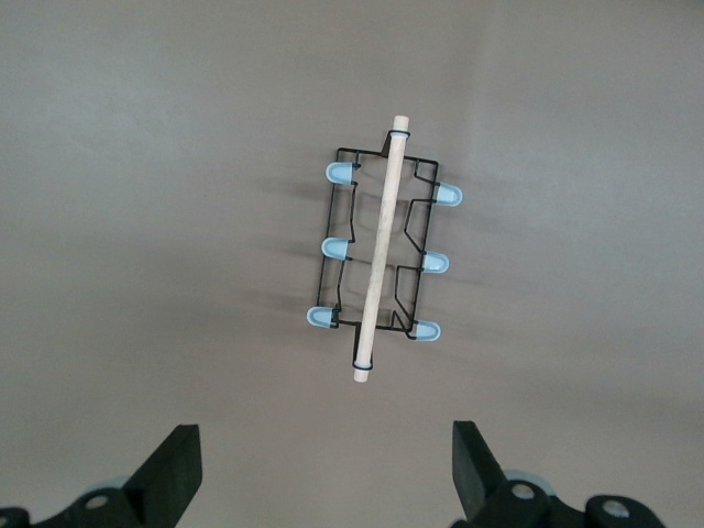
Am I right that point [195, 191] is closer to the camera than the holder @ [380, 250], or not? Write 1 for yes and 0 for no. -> 0
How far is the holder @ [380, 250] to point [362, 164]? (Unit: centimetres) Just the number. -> 19.0
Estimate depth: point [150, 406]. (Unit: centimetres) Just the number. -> 60.1
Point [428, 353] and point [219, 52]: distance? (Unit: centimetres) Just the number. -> 48.0
